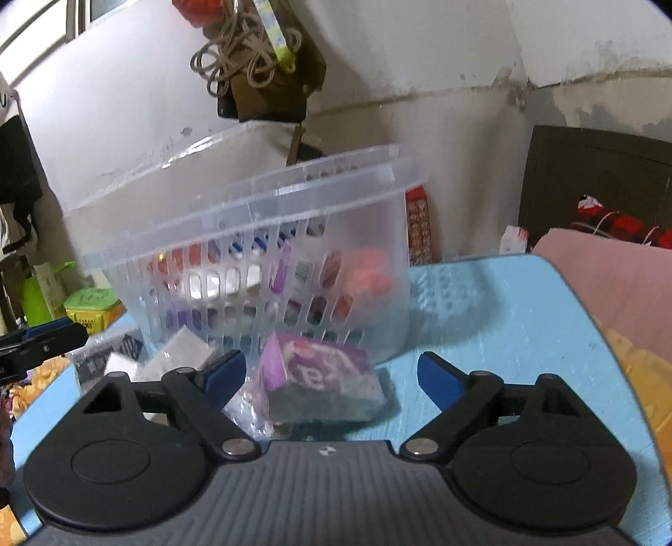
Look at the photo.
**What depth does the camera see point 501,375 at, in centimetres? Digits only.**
16.3

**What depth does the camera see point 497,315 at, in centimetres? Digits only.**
21.4

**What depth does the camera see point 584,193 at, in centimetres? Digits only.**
65.5

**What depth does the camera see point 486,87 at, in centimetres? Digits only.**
82.2

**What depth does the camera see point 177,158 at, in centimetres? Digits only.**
85.2

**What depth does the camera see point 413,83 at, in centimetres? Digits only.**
82.2

